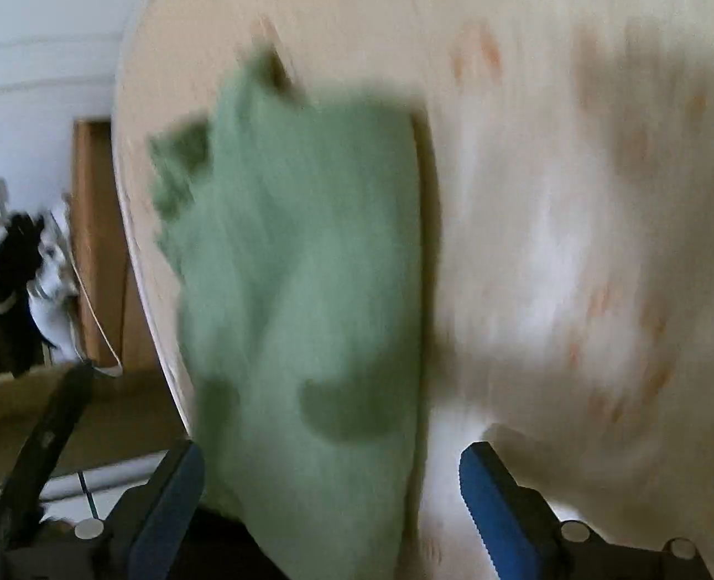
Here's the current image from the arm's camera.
<question>Give me the difference in range between the point at (456, 214) and the point at (497, 542), the first being farther.</question>
<answer>49 mm</answer>
<question>Tell me the distance from the viewpoint to the point at (482, 520).</question>
<answer>72 mm</answer>
<question>How far from the camera would you say the point at (672, 234) is?</question>
<answer>67 mm</answer>
<question>How far does the point at (586, 219) sit from the point at (663, 462)?</question>
<answer>59 mm</answer>
